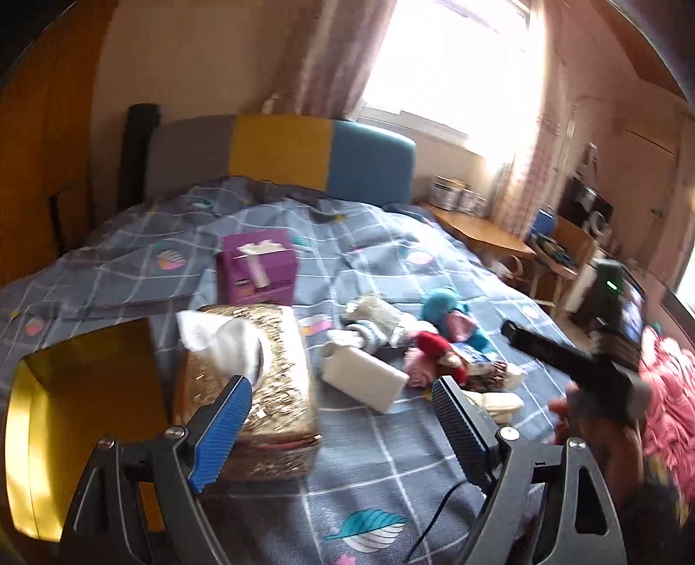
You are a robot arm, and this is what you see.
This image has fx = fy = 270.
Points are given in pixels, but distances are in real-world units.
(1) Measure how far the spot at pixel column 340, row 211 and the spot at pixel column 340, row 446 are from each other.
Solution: 73.8 cm
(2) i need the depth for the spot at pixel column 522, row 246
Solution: 116.0 cm
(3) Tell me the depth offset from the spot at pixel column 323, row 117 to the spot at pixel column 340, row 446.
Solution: -68.7 cm
